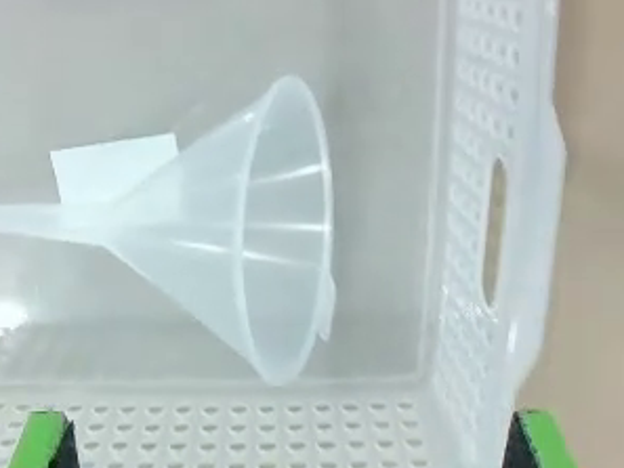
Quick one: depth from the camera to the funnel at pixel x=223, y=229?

0.302 metres.

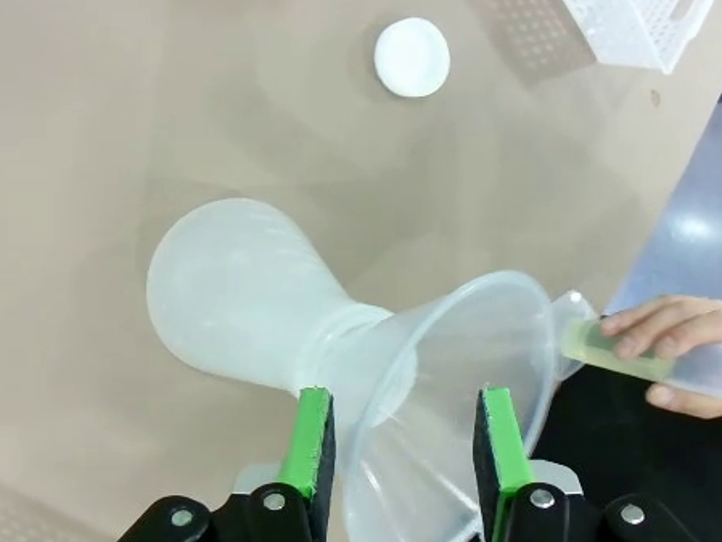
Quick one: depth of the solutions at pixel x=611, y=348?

0.357 metres.

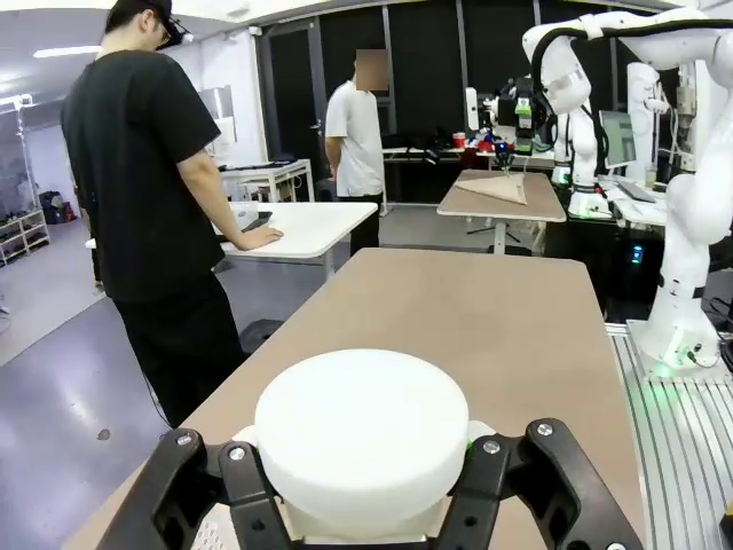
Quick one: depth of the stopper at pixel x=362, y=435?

0.088 metres.

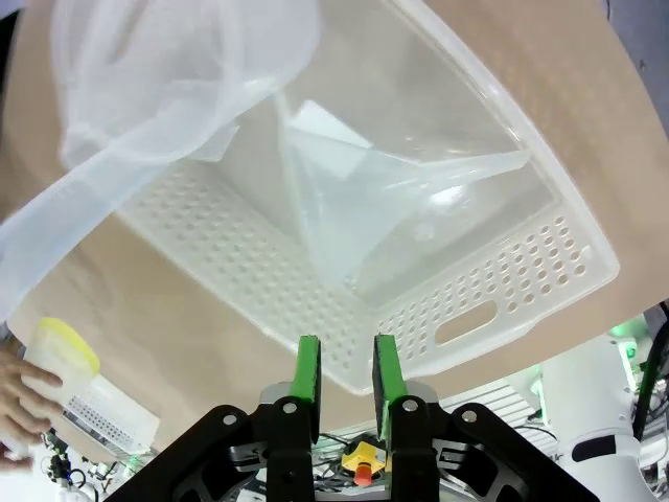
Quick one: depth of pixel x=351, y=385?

0.278 metres.

